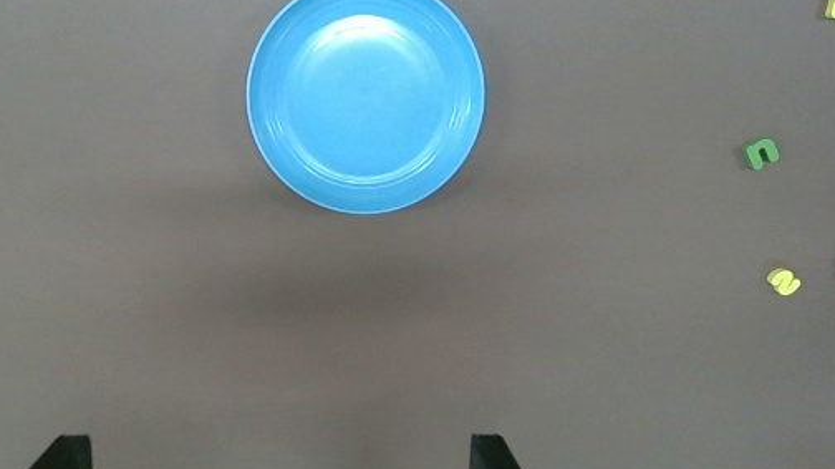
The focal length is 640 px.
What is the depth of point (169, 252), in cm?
59.9
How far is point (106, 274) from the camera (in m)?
0.607
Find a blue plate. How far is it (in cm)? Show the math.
Pixel: (366, 95)
Opposite edges: (246, 95), (486, 95)
Apparent span = 486 - 246 = 240 px
Physical span ≈ 19.9 cm
Distance from the camera = focal length · physical span / apparent span = 640 · 19.9 / 240 = 53.1 cm
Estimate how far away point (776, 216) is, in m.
0.570
